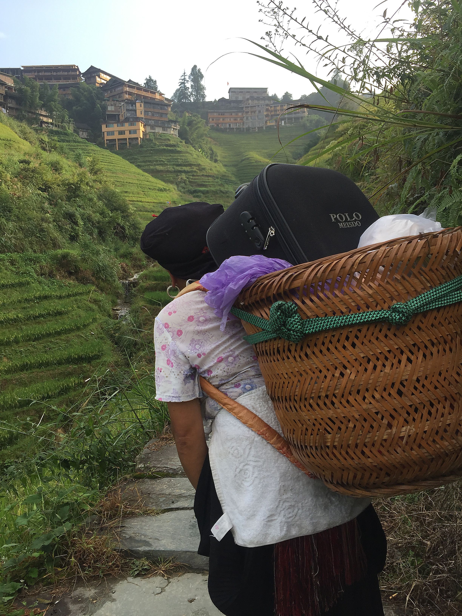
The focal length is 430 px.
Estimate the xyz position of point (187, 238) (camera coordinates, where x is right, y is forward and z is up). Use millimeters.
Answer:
(-109, 1086, 176)

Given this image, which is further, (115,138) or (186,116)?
(186,116)

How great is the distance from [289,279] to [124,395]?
243 cm

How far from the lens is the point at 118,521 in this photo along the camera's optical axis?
1823 mm

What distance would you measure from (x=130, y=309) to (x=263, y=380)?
652cm

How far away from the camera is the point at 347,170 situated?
3.68 m

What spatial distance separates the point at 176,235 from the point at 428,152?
2.51 ft

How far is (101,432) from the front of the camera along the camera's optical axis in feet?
7.48

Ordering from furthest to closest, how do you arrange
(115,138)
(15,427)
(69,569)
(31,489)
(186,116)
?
(186,116) > (115,138) > (15,427) > (31,489) > (69,569)

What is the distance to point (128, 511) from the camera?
1.89 m

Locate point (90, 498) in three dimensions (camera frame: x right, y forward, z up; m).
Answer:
(-0.63, 1.93, -0.85)

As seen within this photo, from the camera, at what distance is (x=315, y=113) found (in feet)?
44.0

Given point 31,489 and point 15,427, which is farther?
point 15,427

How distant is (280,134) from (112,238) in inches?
333

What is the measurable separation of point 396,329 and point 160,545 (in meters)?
1.50

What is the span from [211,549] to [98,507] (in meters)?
1.27

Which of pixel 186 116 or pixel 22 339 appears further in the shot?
pixel 186 116

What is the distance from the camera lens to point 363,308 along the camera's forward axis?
1.86ft

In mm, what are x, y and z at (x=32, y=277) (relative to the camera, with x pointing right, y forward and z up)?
(-2846, 6168, 440)

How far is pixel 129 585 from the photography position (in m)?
1.52

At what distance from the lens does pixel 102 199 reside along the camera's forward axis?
27.3 feet

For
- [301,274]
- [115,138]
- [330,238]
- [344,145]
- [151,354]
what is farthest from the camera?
[115,138]

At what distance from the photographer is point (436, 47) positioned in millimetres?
1193
